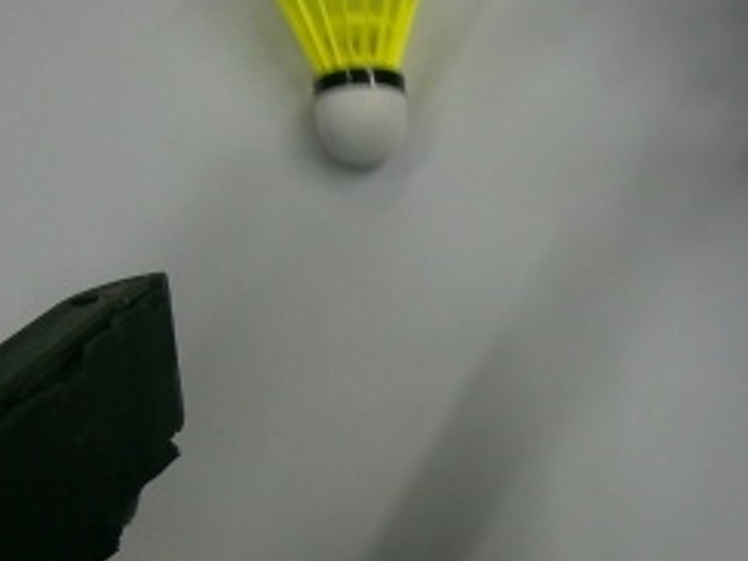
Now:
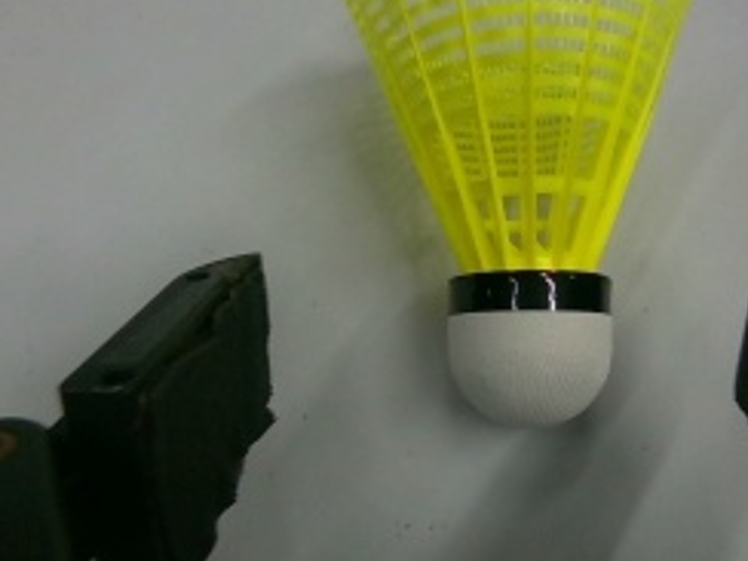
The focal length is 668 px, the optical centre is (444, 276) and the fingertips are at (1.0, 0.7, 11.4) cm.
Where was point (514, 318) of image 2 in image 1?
[346, 92]
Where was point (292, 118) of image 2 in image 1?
[214, 12]
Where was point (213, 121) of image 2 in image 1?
[163, 17]
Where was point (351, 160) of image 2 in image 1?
[257, 38]
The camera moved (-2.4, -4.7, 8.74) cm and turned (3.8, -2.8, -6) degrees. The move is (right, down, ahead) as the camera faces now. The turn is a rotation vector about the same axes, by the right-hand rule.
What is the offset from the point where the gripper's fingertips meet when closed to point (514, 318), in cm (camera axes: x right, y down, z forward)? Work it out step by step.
Same point in image 1: (346, 92)
Lens distortion: small
Without the rotation = (346, 92) rotated by (-3.8, 2.8, 6) degrees = (397, 132)
Disparity in y = 132 - 318 = -186 px
Pixels from centre = 132 - 276 = -144 px
Depth = (focal length × move down - pixels from centre × move ahead) / disparity = (668 × (-4.7) - (-144) × 8.74) / (-186) = (-3139.6 - (-1258.56)) / (-186) = -1881.04 / (-186) = 10.1 cm
Right of the camera = (x - centre x) × depth / focal length = (514 - 444) × 10.1 / 668 = 1.1 cm
Down from the camera = (y - centre y) × depth / focal length = (318 - 276) × 10.1 / 668 = 0.6 cm
From the fingertips = (right, down, depth) - fingertips = (1.1, 0.6, 10.1) - (1.0, 0.7, 11.4) = (0.1, -0.1, -1.3) cm
Between the fingers? yes
